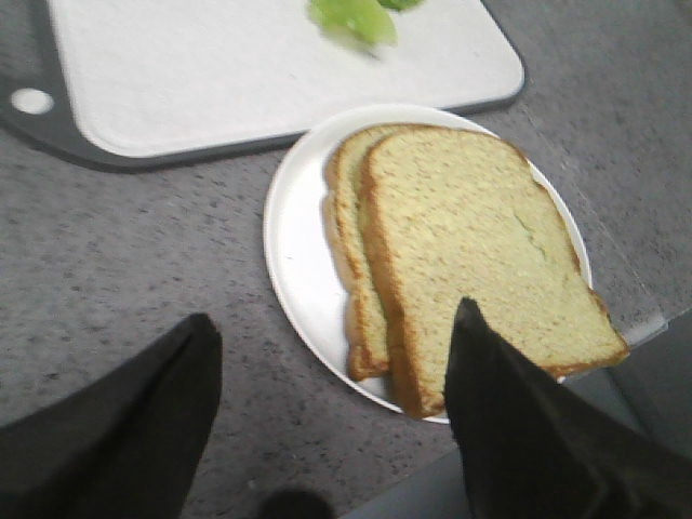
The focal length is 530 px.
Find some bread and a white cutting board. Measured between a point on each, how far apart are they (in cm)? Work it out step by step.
Bread: pixel (460, 222), depth ≈ 27.0 cm
White cutting board: pixel (169, 76), depth ≈ 29.8 cm
Gap across the image ≈ 17.7 cm
Depth gap = 29.8 - 27.0 = 2.8 cm
Distance = √(gap across the image² + depth gap²) = √(17.7² + 2.8²) = 17.9 cm
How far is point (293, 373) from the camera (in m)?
0.246
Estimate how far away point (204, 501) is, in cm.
21.2
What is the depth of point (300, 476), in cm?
22.7
